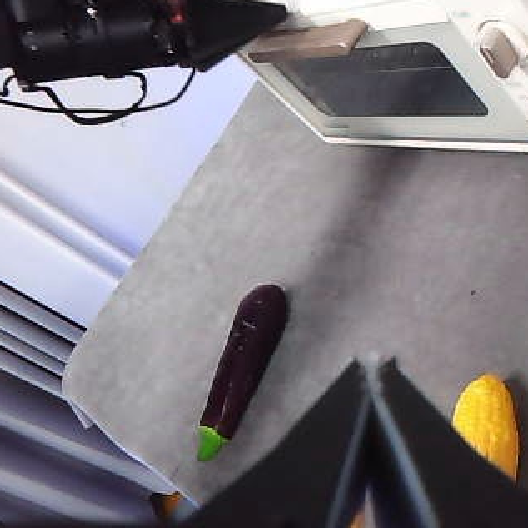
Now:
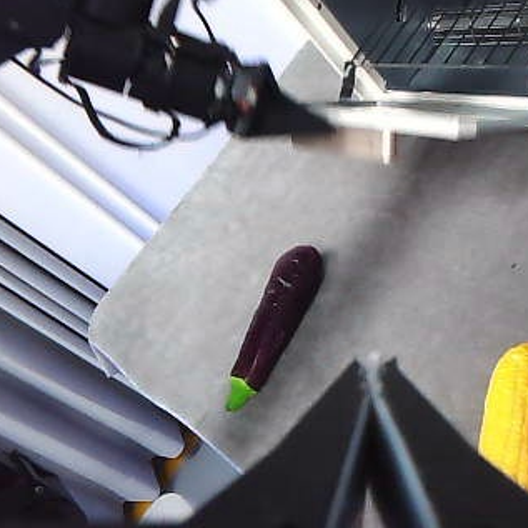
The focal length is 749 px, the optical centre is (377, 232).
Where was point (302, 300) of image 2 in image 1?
[268, 341]
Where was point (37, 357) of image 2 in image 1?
[23, 406]
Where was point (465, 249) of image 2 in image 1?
[426, 277]
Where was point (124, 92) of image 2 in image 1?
moved
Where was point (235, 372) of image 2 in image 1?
[204, 421]
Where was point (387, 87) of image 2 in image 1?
[338, 118]
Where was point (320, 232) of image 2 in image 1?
[283, 269]
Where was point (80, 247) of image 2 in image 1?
[58, 292]
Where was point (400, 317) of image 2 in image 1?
[366, 352]
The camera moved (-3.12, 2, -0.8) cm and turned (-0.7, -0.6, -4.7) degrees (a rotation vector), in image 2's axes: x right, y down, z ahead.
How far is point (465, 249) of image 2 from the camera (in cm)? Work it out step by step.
In image 1: (426, 277)
Lens distortion: small
Corrected for the turn = (426, 277) rotated by (0.7, 0.6, 4.7) degrees = (430, 272)
Shift in x = 430 - 465 = -35 px
Pixels from centre = 430 - 377 = 53 px
Depth = (focal length * move right - pixels from centre * move ahead) / shift = (749 * (-3.12) - 53 * (-0.8)) / (-35) = (-2336.88 - (-42.4)) / (-35) = -2294.48 / (-35) = 65.6 cm
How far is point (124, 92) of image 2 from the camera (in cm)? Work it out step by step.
In image 1: it moved, so can't triangulate
Depth ~ 52.8 cm
